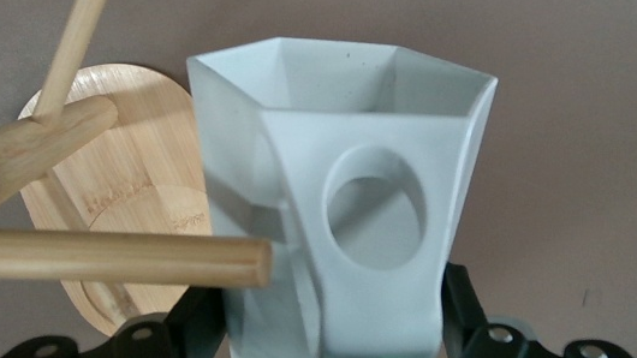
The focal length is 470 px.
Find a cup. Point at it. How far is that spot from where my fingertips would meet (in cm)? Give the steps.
Where the fingertips would meet: at (333, 301), depth ≈ 16.4 cm
Cup: at (347, 228), depth ≈ 13.0 cm
Ahead = object depth - fingertip depth = 13.0 - 16.4 = -3.4 cm
Right of the fingertips ≈ 0.6 cm
Down from the fingertips ≈ -3.3 cm
Straight-line distance = sqrt(ahead^2 + right^2 + down^2) = sqrt((-3.4)^2 + 0.6^2 + (-3.3)^2) = 4.8 cm
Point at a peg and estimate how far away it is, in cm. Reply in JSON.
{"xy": [119, 257], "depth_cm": 8.9}
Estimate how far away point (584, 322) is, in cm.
50.6
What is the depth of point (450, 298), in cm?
13.4
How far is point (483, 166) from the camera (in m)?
0.44
